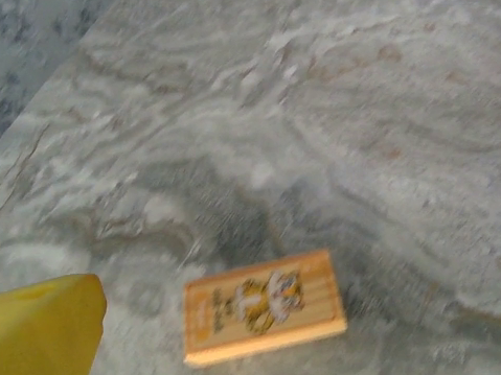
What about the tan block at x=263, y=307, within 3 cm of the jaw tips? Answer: Nope.
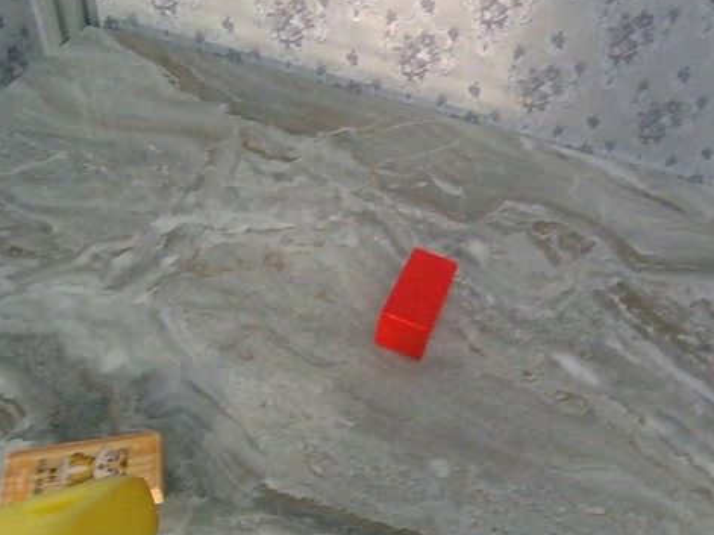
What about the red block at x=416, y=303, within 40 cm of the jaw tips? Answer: Yep.
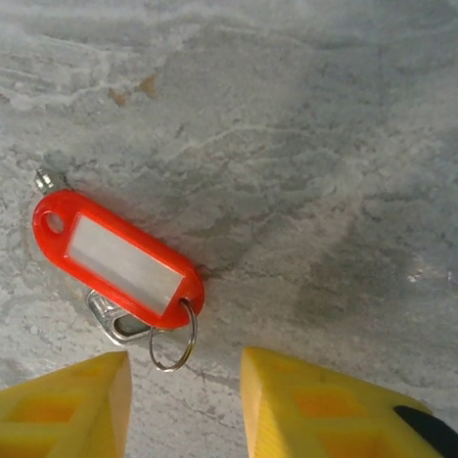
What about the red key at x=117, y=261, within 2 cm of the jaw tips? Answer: Nope.
